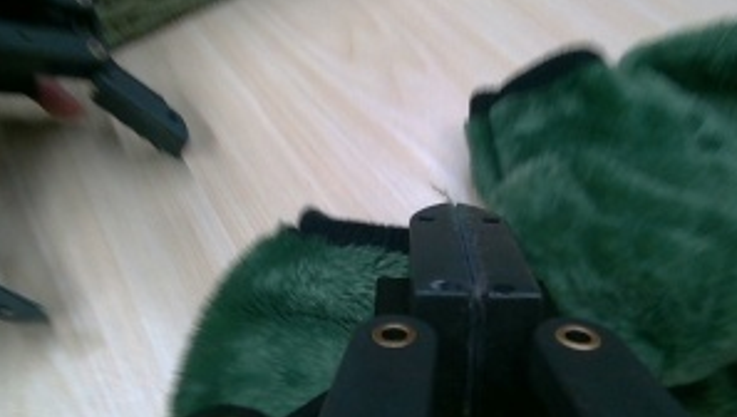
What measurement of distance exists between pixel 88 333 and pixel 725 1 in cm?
30.5

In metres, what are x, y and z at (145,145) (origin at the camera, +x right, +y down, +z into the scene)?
(-0.099, -0.028, 0.247)

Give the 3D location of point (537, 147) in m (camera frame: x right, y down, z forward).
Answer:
(0.054, -0.019, 0.170)

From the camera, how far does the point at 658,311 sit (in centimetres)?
12.0

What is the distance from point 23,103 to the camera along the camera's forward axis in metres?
0.279

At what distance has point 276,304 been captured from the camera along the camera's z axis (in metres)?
0.186

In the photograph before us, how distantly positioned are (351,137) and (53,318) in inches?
5.18

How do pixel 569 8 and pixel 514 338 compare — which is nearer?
pixel 514 338

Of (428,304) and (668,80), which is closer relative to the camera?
(428,304)

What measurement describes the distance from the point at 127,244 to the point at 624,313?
0.592 ft

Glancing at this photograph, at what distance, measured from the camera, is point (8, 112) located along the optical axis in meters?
0.276

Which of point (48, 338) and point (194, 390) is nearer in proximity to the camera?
point (194, 390)

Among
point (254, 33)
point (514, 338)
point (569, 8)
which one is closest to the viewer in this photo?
point (514, 338)

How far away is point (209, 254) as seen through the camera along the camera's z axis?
208 mm

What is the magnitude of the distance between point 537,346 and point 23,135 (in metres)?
0.275

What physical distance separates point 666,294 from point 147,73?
0.827 ft

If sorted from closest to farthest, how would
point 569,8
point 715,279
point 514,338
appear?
point 514,338 → point 715,279 → point 569,8

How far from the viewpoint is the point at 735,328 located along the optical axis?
0.114m

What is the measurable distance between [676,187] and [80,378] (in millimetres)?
198

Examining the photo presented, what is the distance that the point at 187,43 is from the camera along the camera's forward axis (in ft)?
0.932

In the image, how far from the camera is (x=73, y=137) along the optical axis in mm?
258

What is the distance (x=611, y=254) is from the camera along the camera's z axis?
0.127 meters

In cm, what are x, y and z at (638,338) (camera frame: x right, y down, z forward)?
(6.3, 3.0, 12.2)
